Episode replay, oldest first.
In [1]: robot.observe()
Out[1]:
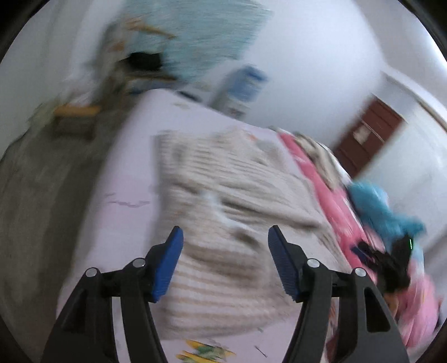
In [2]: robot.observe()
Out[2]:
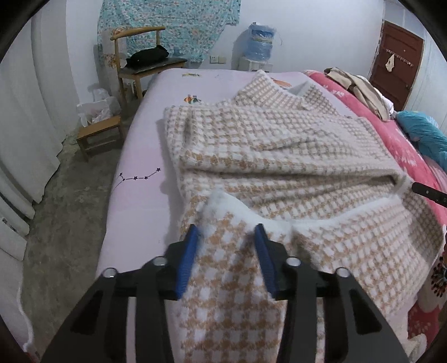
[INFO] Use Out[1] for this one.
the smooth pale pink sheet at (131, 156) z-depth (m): 0.243
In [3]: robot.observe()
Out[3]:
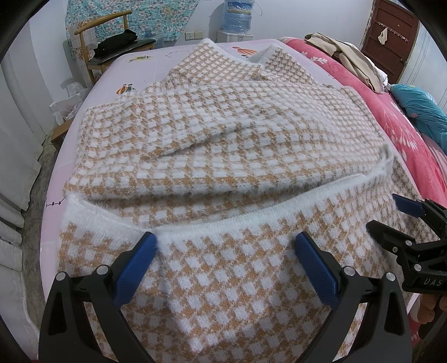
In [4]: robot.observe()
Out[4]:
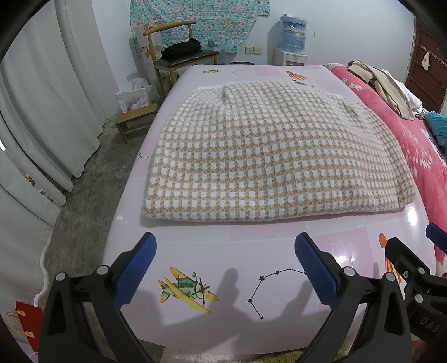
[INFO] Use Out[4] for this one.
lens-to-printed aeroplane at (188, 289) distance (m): 0.152
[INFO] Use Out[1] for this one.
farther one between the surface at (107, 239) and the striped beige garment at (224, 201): striped beige garment at (224, 201)
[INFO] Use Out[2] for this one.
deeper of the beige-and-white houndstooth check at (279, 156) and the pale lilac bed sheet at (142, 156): pale lilac bed sheet
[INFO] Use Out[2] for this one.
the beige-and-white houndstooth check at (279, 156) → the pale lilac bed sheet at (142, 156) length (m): 0.158
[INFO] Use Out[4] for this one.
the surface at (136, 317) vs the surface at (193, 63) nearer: surface at (136, 317)
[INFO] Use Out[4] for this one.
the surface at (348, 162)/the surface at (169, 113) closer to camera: surface at (348, 162)
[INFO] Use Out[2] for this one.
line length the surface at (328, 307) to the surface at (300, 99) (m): 0.354
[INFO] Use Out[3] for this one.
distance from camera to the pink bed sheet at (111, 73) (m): 0.266
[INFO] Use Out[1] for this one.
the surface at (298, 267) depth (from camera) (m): 0.068
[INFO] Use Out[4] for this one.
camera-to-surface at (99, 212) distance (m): 0.715
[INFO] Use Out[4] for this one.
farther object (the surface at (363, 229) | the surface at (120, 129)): surface at (120, 129)
